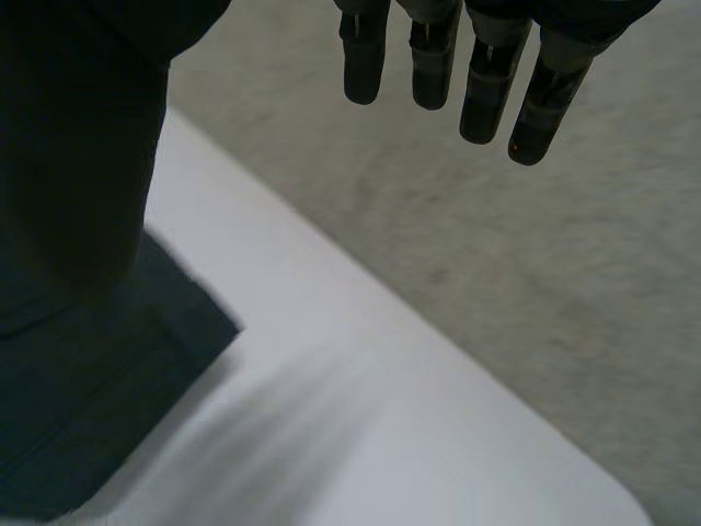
Q: What's the distance from my viewpoint to point <250, 263> in centimetres? Number only.
A: 55.6
Q: For this photo, is point <194, 61> or point <676, 145> closer to the camera?
A: point <676, 145>
Q: Out of point <246, 22> and point <389, 343>, which is closer in?
A: point <389, 343>
Q: Estimate the distance between the camera and point <264, 329>. (in centimetres) Number only.
A: 46.9
